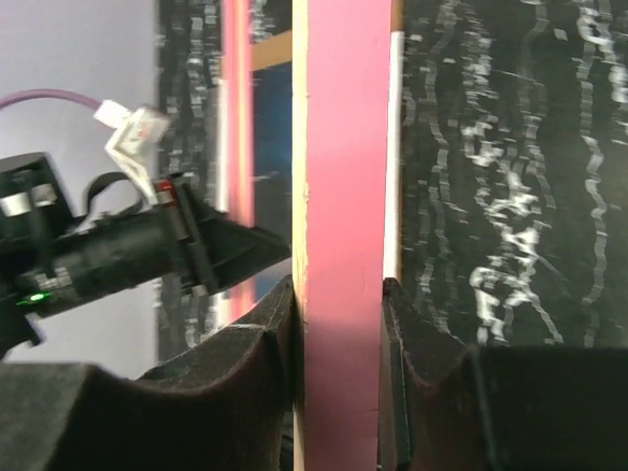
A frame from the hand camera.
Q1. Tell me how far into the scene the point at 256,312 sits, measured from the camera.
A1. approximately 11.1 cm

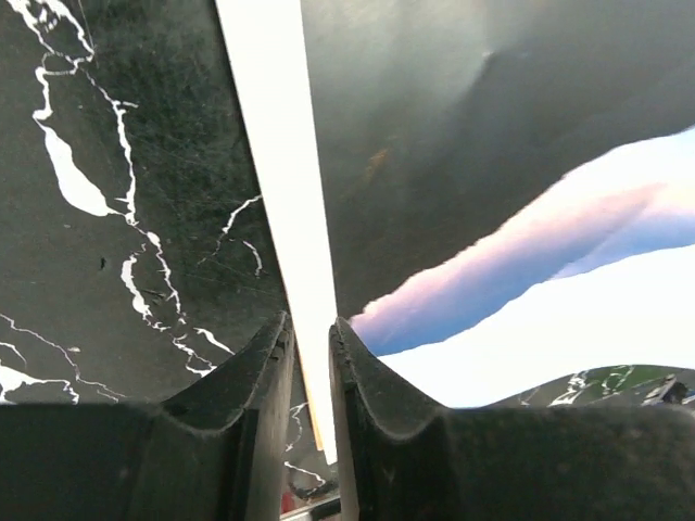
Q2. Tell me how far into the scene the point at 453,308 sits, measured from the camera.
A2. approximately 20.4 cm

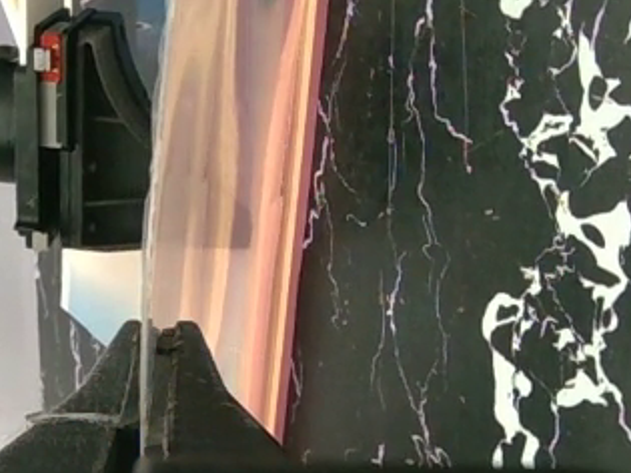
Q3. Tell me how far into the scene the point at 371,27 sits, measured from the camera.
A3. approximately 35.6 cm

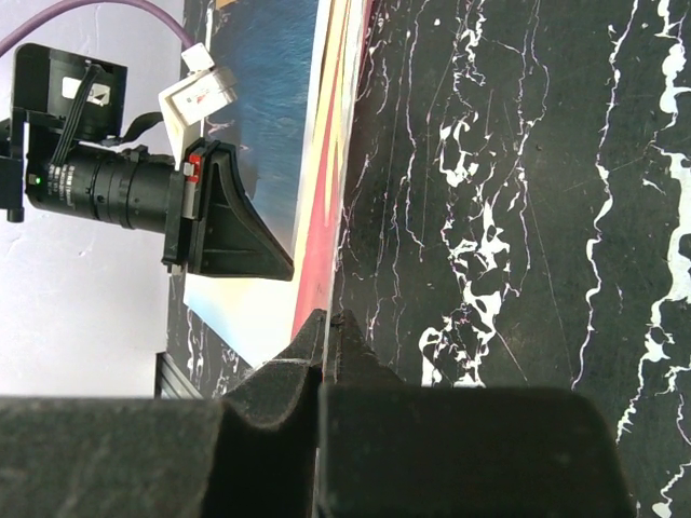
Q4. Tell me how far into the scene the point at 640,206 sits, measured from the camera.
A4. approximately 20.6 cm

